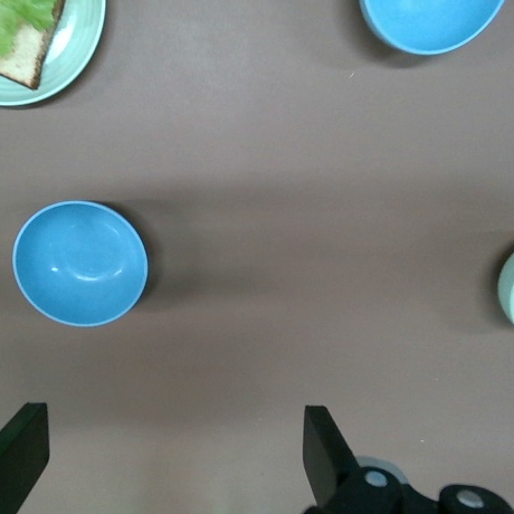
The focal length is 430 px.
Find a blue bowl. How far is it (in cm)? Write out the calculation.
Pixel: (79, 254)
Edge pixels: (13, 263), (146, 263)
Span in pixels = 146 − 13 = 133 px
True span ≈ 13.2 cm
Distance = focal length × true span / span in pixels = 430 × 13.2 / 133 = 42.7 cm
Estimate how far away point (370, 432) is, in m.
0.582
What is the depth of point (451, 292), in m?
0.523
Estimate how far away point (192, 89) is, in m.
0.438
